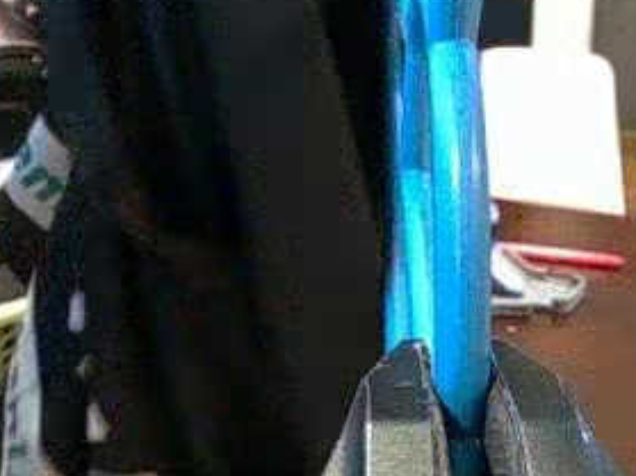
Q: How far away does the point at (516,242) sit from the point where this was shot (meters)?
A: 0.718 meters
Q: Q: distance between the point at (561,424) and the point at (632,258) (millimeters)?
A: 642 millimeters
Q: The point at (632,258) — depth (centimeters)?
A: 68.8 centimeters
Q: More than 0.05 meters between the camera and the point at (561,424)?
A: yes
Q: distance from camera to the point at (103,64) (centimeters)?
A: 18.3 centimeters
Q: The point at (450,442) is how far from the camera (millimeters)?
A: 92 millimeters
